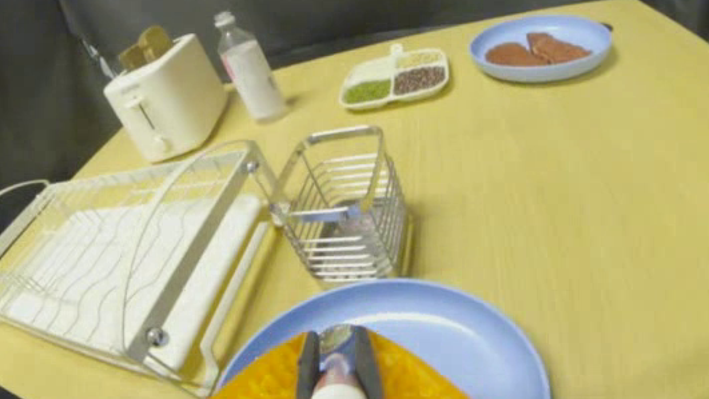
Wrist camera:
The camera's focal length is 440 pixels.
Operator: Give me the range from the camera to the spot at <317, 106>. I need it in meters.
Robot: 0.635 meters
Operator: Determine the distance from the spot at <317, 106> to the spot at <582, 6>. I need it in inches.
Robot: 20.8 inches
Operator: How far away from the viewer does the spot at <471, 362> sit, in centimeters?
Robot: 25.1 centimeters
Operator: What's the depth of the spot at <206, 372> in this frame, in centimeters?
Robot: 30.7 centimeters
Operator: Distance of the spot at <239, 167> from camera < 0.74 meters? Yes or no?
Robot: yes
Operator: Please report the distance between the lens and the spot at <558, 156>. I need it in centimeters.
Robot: 38.5 centimeters
